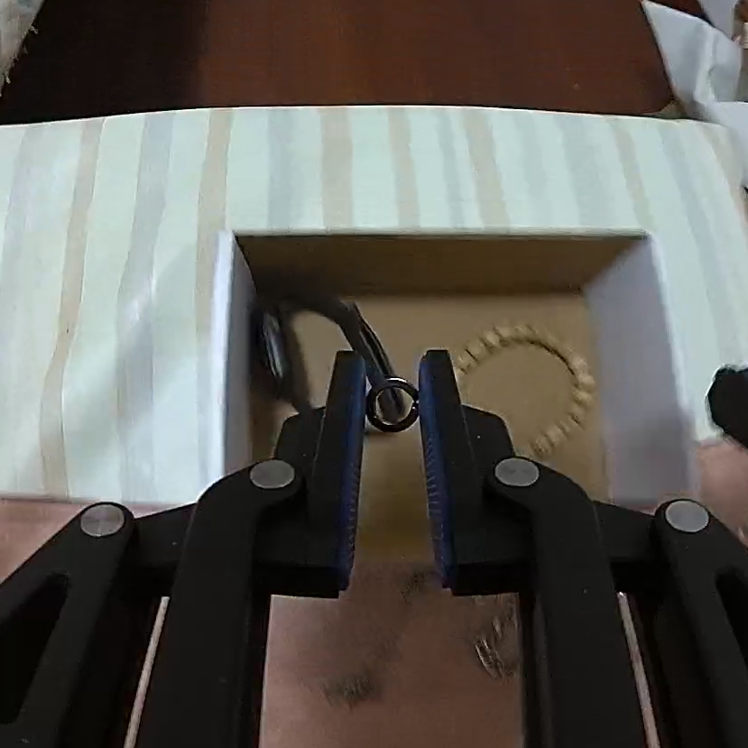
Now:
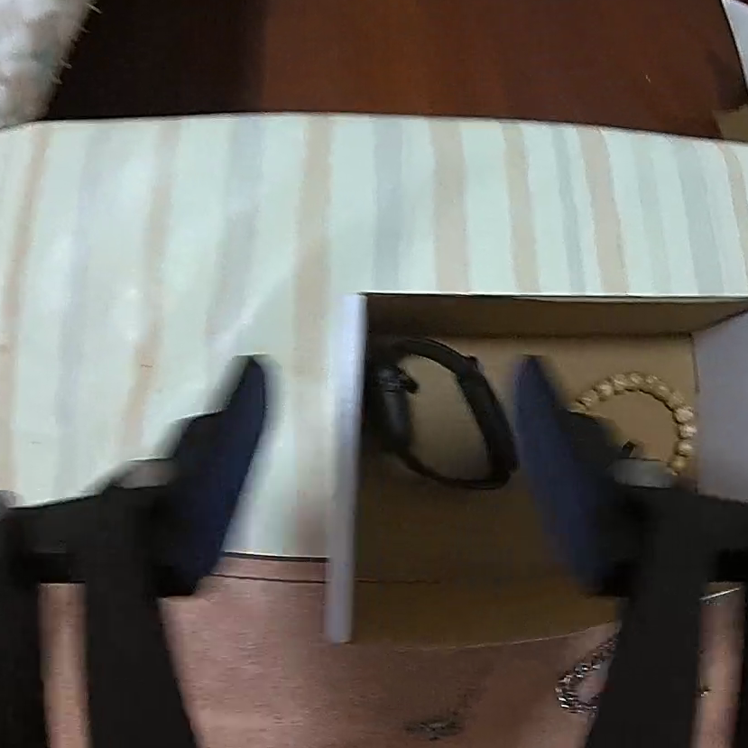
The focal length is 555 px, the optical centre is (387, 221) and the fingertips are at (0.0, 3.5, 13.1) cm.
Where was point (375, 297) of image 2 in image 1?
[249, 240]
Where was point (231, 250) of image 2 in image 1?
[143, 222]
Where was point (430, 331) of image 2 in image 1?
[319, 288]
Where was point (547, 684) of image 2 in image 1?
[463, 643]
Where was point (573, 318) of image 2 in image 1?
[455, 268]
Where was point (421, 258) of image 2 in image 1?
[310, 216]
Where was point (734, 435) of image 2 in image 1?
[632, 382]
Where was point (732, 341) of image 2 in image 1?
[616, 288]
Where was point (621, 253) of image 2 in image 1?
[503, 206]
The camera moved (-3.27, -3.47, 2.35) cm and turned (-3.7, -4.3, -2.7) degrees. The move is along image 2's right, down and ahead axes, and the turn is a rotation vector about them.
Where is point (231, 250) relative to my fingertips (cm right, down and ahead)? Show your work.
Match in image 1: (143, 222)
Lens distortion: large, but it mostly cancels out here
Without the rotation = (143, 222) rotated by (3.7, 4.3, 2.7) degrees = (192, 176)
Shift in y = 176 - 250 = -74 px
Pixels from centre = 176 - 221 = -45 px
Depth = (focal length * move down - pixels from centre * move ahead) / shift = (555 * (-3.47) - (-45) * 2.35) / (-74) = (-1925.85 - (-105.75)) / (-74) = -1820.1 / (-74) = 24.6 cm
Right of the camera: about -7.1 cm
Down from the camera: about 1.3 cm
From the fingertips = (right, down, depth) - fingertips = (-7.1, 1.3, 24.6) - (0.0, 3.5, 13.1) = (-7.1, -2.2, 11.5) cm
Between the fingers? no
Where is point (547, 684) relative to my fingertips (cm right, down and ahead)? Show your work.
Match in image 1: (463, 643)
Lens distortion: too large to triangulate
Depth: about 18.2 cm
Right of the camera: about 7.4 cm
Down from the camera: about 21.5 cm
From the fingertips = (right, down, depth) - fingertips = (7.4, 21.5, 18.2) - (0.0, 3.5, 13.1) = (7.4, 18.0, 5.1) cm
Between the fingers? no
